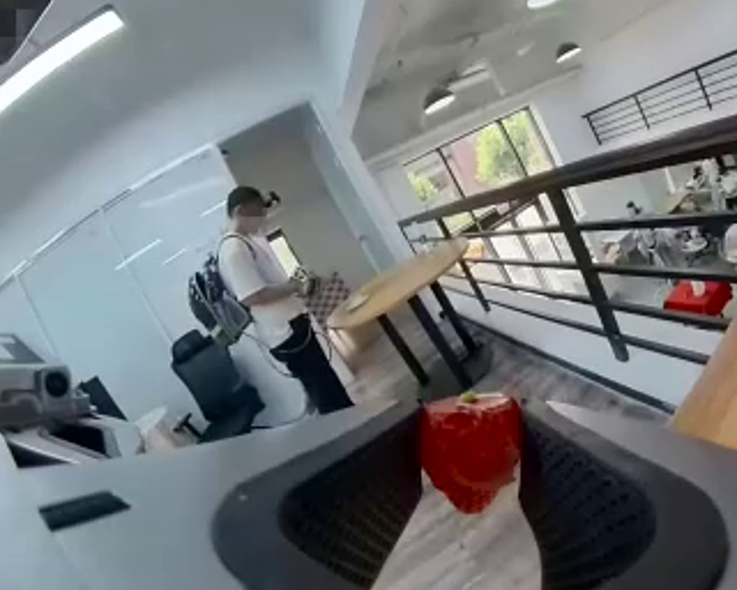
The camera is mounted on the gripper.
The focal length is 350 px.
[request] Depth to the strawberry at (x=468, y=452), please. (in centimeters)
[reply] Depth: 10 cm.
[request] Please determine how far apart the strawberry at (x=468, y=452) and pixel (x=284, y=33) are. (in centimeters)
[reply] About 266 cm apart.
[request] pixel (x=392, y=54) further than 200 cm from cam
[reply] yes
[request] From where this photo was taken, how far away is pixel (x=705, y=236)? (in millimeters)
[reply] Depth: 3151 mm.
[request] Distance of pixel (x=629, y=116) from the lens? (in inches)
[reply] That's 136 in.
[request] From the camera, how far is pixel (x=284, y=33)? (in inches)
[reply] 79 in.
